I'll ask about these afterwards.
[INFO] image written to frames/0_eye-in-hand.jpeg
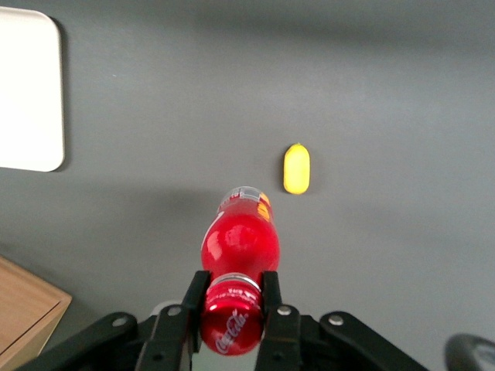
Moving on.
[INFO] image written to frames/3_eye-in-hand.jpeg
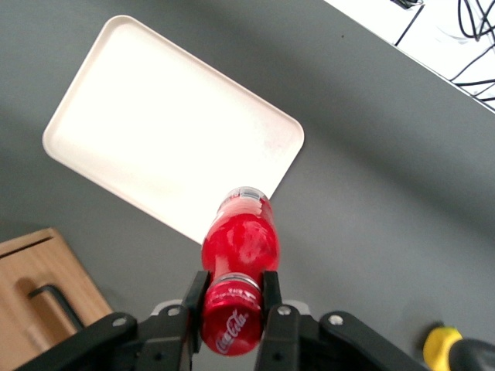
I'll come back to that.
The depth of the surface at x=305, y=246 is 0.543 m.
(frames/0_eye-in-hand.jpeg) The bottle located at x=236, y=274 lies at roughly 0.136 m from the camera.
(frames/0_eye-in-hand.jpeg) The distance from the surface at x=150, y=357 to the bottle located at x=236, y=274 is 0.061 m.
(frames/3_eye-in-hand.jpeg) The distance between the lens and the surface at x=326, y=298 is 0.553 m.
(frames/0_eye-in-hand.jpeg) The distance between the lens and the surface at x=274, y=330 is 0.095 m.
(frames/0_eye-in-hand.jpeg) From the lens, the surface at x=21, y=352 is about 0.503 m away.
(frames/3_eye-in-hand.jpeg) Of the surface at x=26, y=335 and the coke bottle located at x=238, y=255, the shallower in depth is the coke bottle located at x=238, y=255.
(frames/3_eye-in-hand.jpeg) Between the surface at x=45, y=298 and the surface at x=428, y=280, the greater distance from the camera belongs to the surface at x=428, y=280.
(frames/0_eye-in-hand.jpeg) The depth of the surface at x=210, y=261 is 0.160 m.
